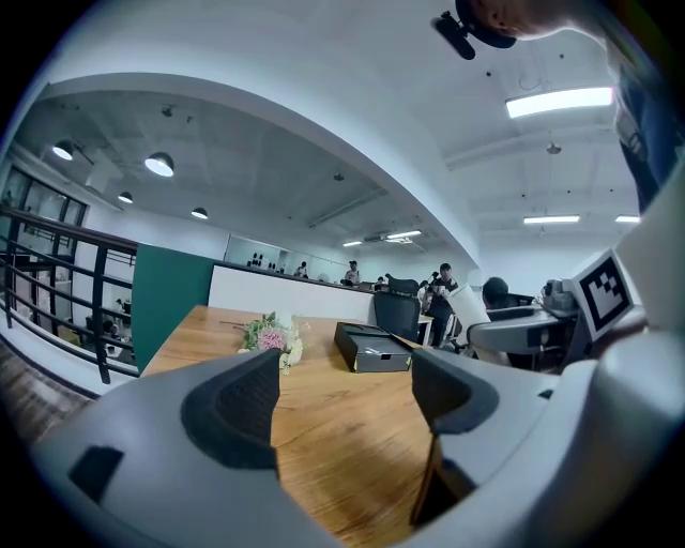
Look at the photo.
[INFO] more remote of the spot at 391,245 and the spot at 473,192: the spot at 391,245
[INFO] the spot at 392,298 z-depth: 129 centimeters
[INFO] distance camera to the spot at 421,255: 495 centimeters
[INFO] distance between the spot at 392,298 and the spot at 341,421: 113 centimeters
[INFO] measured depth of the spot at 223,141: 215 centimeters
[INFO] nearer of the spot at 343,258 and the spot at 341,421: the spot at 341,421
